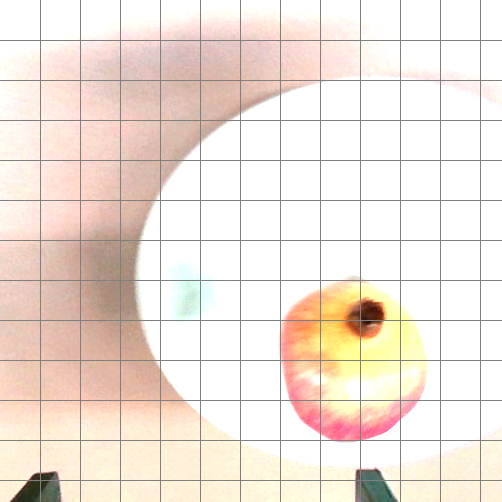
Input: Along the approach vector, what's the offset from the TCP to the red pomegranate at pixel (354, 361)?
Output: ~6.8 cm
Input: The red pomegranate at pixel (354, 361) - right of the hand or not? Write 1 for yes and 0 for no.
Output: 1
